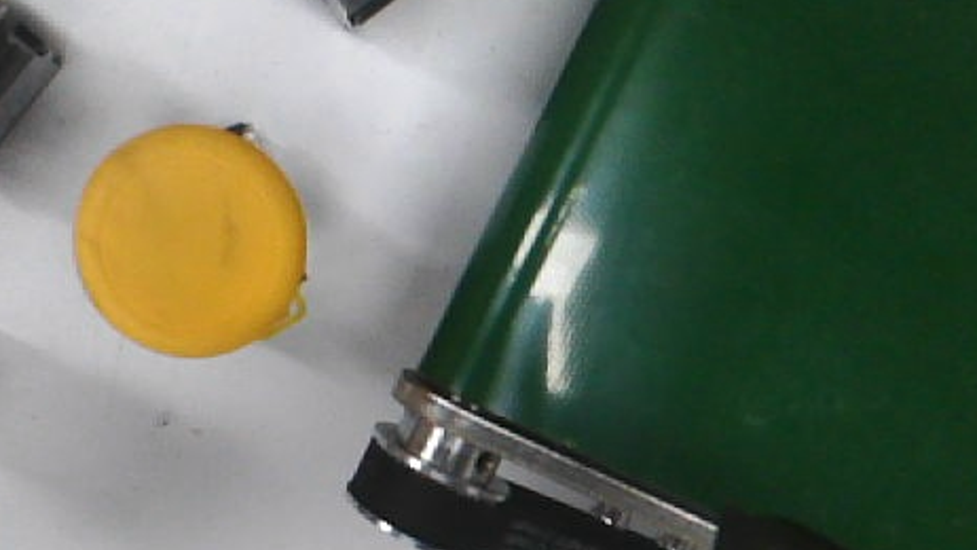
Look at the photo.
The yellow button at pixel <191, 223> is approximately 3.8cm in width.
